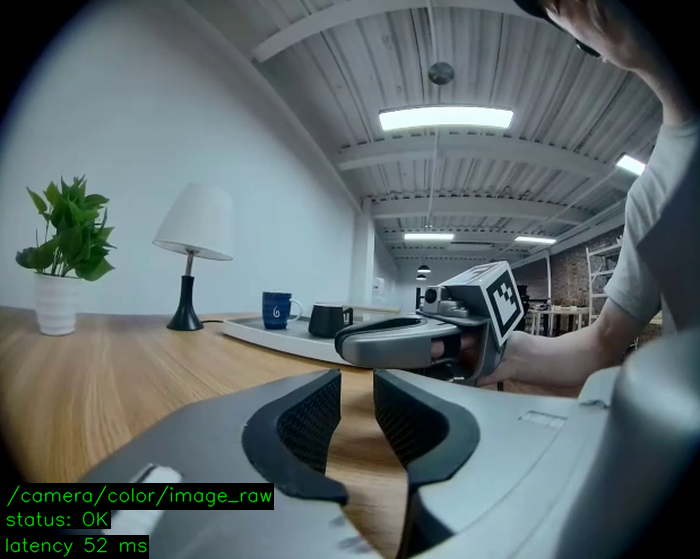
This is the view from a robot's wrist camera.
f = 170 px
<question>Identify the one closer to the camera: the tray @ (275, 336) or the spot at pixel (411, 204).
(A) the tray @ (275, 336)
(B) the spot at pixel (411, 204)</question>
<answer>A</answer>
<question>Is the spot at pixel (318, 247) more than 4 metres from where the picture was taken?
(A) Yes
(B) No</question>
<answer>B</answer>
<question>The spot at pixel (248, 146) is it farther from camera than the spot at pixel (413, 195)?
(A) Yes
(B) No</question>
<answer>B</answer>
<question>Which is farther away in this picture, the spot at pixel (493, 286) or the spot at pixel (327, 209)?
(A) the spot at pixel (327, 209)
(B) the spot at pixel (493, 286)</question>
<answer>A</answer>
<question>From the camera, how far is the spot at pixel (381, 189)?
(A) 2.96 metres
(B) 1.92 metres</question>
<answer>A</answer>
